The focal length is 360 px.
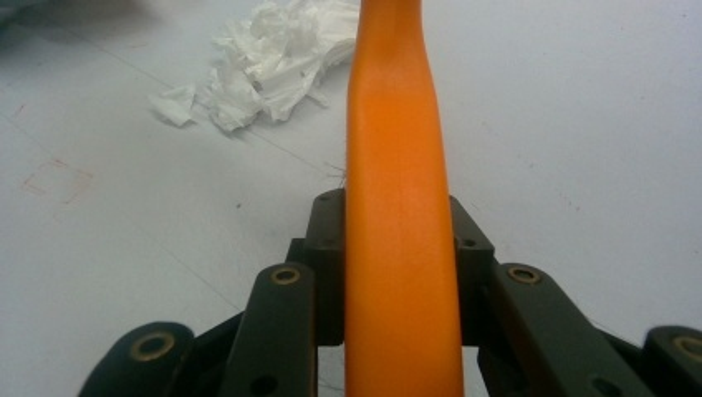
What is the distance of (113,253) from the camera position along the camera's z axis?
20.7 centimetres

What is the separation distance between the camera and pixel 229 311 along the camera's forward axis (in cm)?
18.4

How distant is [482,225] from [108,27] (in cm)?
36.9

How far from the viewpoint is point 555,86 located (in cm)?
24.5

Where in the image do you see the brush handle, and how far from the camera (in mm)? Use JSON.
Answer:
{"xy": [401, 230], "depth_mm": 76}

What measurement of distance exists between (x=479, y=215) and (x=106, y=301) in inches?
8.18

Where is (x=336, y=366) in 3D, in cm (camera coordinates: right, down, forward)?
(-0.6, 7.8, 16.7)

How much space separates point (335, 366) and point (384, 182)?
0.392ft

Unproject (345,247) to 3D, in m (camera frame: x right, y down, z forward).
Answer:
(-0.001, 0.011, 0.079)

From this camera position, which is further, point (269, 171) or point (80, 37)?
point (80, 37)

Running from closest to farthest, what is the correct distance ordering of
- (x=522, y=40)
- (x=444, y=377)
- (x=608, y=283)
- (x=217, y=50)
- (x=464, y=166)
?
(x=444, y=377) → (x=608, y=283) → (x=464, y=166) → (x=522, y=40) → (x=217, y=50)

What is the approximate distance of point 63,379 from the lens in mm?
173

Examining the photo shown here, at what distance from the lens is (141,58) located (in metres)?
0.30

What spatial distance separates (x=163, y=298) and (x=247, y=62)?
0.529 ft

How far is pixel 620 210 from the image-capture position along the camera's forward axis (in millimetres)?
194

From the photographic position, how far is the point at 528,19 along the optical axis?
285 mm

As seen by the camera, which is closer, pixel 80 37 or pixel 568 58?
pixel 568 58

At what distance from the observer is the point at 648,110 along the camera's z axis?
22.8cm
